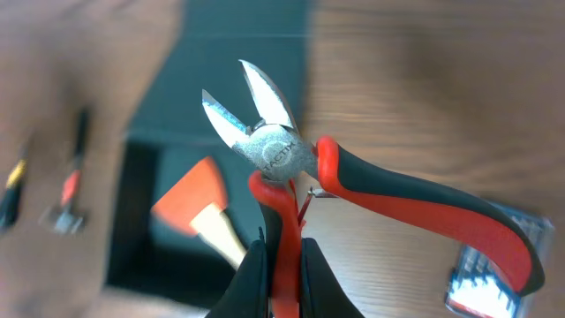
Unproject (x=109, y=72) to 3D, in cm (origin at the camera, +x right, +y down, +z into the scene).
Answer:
(-26.4, -13.1, 44.0)

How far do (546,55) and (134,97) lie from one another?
0.54m

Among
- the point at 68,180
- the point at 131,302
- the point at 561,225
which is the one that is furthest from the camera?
the point at 68,180

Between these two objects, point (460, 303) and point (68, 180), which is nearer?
point (460, 303)

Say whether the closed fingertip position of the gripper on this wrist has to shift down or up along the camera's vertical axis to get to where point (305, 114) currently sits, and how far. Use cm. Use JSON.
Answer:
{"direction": "up", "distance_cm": 9.2}

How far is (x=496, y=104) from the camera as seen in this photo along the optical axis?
0.34 m

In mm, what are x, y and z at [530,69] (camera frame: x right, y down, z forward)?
(299, -105, 338)

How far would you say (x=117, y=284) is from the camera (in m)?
0.33

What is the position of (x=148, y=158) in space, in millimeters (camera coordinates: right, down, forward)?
(-176, 1, 382)

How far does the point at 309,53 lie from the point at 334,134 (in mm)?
116

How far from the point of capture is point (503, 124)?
338mm

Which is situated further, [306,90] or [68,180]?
[68,180]

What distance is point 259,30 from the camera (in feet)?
1.32

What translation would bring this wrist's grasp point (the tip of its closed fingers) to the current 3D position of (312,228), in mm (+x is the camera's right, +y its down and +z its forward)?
(42, 55, 270)

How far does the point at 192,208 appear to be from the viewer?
38.0 centimetres

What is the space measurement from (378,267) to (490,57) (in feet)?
0.95

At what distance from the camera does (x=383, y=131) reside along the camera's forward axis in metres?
0.36

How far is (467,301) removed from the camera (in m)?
0.33

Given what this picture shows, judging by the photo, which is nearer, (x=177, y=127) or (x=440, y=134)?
(x=177, y=127)

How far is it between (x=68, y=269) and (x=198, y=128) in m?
0.31

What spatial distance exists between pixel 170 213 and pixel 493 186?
40.4 centimetres

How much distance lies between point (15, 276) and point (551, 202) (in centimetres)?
73.2

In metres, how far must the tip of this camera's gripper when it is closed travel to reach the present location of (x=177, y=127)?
0.27

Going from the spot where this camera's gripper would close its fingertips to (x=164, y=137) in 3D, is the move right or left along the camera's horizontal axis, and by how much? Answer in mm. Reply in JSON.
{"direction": "left", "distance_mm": 129}

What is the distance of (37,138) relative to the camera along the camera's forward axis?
45.1 cm

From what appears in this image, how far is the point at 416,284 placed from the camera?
1.110 feet

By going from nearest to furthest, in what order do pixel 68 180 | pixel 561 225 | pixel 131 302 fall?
pixel 561 225
pixel 131 302
pixel 68 180
